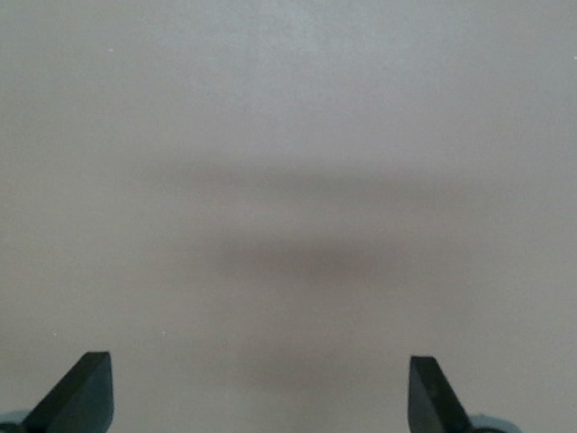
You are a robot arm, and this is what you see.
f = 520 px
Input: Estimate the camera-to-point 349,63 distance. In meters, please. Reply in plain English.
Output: It's 0.538 meters away.
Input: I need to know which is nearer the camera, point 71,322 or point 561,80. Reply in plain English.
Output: Point 561,80, it seems.
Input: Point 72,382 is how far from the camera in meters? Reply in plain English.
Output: Approximately 0.125 meters.
